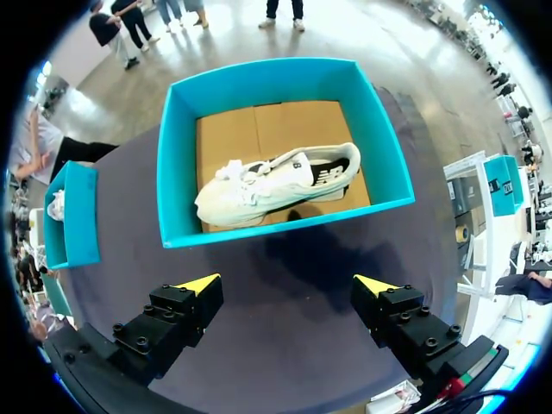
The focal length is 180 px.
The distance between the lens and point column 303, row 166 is 25 centimeters.
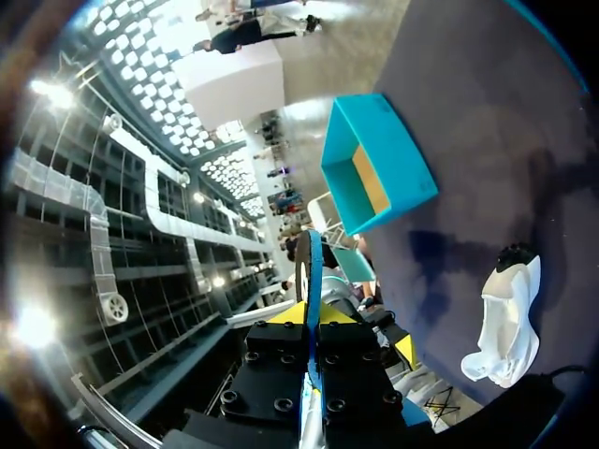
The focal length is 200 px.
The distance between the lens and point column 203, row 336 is 502 centimeters.
